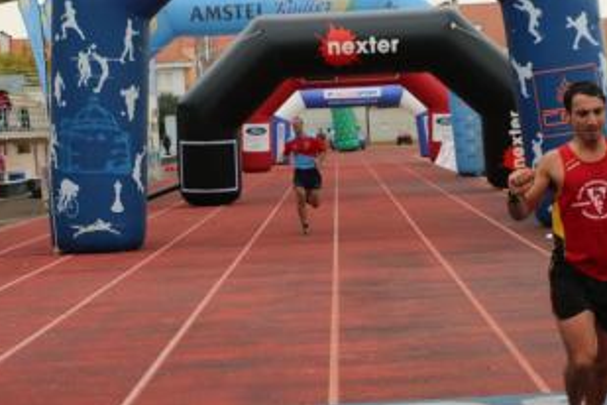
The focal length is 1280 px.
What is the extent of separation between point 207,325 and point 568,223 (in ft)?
19.5

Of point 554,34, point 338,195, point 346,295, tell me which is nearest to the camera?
point 346,295

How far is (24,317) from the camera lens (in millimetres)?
12853

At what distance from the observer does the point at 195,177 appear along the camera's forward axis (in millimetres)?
28147

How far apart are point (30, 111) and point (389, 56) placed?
21012 millimetres

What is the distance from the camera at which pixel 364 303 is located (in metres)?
12.5

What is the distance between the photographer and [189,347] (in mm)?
10497

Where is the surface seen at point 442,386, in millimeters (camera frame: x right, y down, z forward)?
(920, 1212, 8421)

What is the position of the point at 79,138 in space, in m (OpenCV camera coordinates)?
(-3.07, -0.88, 17.88)

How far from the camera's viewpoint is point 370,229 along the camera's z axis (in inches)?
842

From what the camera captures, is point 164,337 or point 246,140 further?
point 246,140

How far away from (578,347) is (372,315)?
18.8 feet

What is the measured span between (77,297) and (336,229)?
8.02 m

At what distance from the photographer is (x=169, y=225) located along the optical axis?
23.9 metres

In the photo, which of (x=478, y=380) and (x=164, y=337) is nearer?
(x=478, y=380)

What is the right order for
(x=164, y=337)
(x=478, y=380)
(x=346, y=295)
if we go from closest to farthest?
(x=478, y=380), (x=164, y=337), (x=346, y=295)

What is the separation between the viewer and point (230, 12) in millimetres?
28464

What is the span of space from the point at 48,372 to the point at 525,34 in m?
10.1

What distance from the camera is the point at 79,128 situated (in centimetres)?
1787

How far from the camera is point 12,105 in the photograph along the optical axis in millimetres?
40602

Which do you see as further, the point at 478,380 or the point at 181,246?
the point at 181,246

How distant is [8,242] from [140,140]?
4.69 m

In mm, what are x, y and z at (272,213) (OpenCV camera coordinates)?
(-628, 218, 25881)
